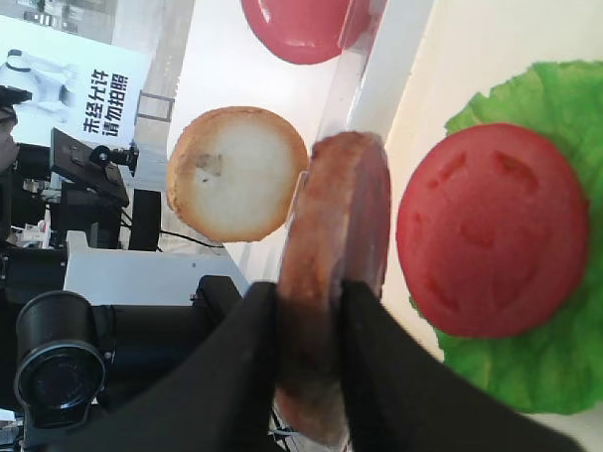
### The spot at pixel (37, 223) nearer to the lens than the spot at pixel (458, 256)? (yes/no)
no

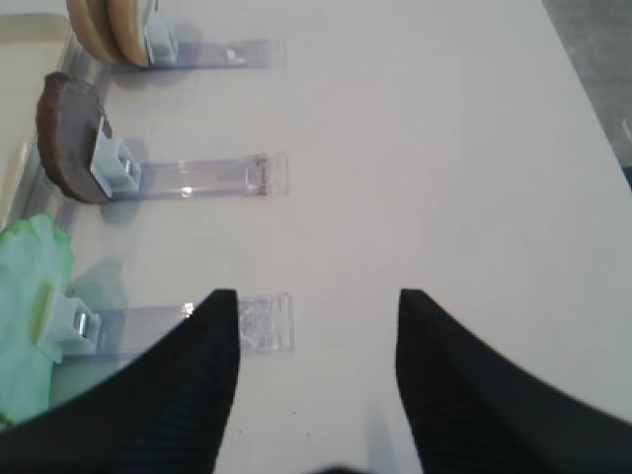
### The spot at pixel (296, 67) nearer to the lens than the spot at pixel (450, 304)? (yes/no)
no

